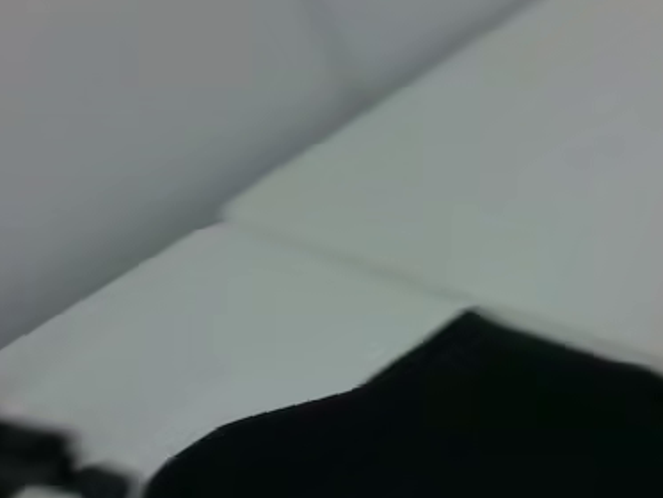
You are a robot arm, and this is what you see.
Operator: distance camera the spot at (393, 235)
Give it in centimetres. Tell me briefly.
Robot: In camera coordinates, the spot at (393, 235) has a depth of 71.4 centimetres.
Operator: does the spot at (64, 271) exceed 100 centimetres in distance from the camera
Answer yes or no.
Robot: No
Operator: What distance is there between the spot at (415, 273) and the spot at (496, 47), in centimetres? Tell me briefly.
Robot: Measured in 3D, the distance from the spot at (415, 273) to the spot at (496, 47) is 35.5 centimetres.
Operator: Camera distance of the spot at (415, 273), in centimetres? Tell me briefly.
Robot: The camera sees the spot at (415, 273) at a depth of 66.1 centimetres.
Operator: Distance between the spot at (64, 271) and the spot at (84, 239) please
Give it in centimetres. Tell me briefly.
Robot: Straight-line distance, the spot at (64, 271) to the spot at (84, 239): 3.0 centimetres.
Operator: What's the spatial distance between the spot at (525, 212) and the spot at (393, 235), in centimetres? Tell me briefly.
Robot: The distance of the spot at (525, 212) from the spot at (393, 235) is about 8.7 centimetres.
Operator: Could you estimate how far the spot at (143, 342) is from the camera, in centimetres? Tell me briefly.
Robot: In this image, the depth of the spot at (143, 342) is roughly 70.6 centimetres.
